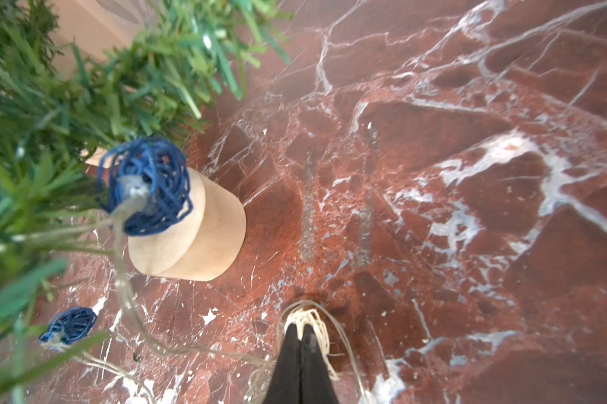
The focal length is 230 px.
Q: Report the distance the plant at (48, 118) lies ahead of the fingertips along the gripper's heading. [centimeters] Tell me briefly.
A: To be level with the plant at (48, 118), the gripper must still advance 1.7 centimeters.
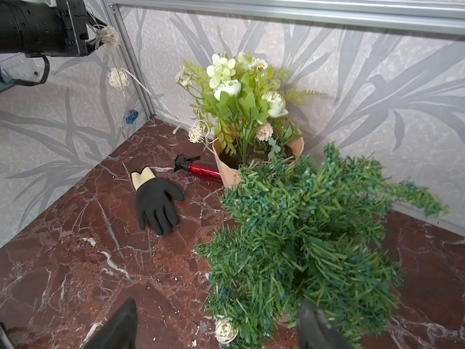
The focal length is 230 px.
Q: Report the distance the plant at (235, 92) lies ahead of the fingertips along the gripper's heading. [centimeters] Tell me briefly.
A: To be level with the plant at (235, 92), the gripper must still advance 37.2 centimeters.
